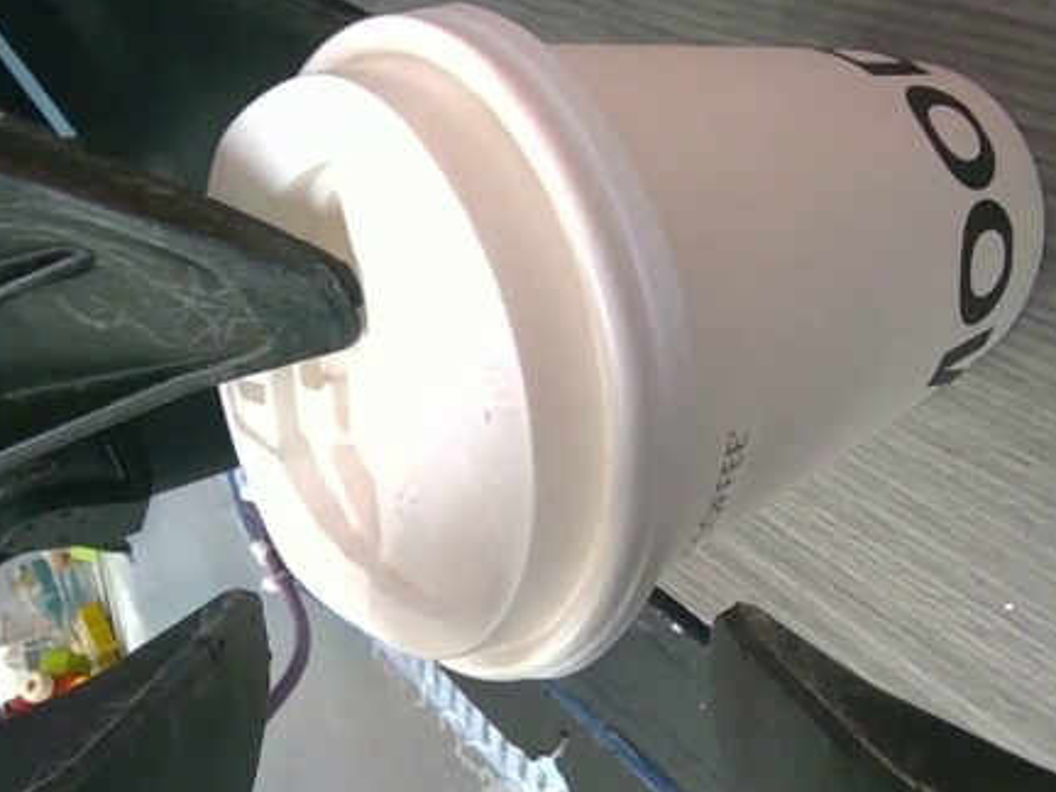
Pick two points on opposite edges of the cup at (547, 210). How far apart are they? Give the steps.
True size ≈ 7.6 cm
Opposite edges: (396, 14), (769, 498)
Size in pixels = √((769 − 396)² + (498 − 14)²) = 611 px
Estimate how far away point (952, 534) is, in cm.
21.5
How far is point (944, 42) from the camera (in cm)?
18.4
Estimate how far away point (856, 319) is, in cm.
14.3
